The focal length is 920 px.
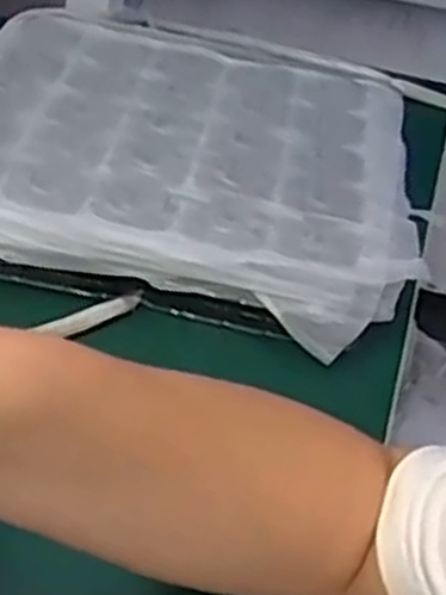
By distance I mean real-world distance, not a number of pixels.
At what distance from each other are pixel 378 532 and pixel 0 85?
1.265 feet

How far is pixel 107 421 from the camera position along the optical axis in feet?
0.89

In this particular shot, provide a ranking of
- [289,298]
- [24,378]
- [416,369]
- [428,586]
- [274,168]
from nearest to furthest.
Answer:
[24,378], [428,586], [289,298], [274,168], [416,369]

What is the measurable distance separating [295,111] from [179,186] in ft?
0.38

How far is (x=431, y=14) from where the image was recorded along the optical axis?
3.307 feet

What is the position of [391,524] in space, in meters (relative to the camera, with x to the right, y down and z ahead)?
(0.058, 0.079, 0.335)

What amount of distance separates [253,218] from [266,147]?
0.08 metres

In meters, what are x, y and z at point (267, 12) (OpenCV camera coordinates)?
(0.052, -0.340, 1.105)

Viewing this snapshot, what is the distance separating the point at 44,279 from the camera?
523 mm

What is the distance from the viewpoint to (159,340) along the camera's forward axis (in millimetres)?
527

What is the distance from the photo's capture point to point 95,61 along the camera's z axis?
0.63m

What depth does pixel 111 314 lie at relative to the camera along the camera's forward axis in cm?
51.2

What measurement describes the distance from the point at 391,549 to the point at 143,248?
22.5 centimetres

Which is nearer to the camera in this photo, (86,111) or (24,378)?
(24,378)

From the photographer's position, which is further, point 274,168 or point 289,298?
point 274,168

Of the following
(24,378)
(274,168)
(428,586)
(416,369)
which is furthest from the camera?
(416,369)

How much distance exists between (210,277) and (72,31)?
0.25 m

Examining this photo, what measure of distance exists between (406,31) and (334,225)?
0.59 m

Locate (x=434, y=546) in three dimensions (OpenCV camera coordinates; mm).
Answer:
(69, 83, 320)

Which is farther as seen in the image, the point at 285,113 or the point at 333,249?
the point at 285,113

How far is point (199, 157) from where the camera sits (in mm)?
555

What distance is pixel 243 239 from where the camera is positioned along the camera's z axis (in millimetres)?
505

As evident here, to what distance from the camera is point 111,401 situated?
26.9 centimetres
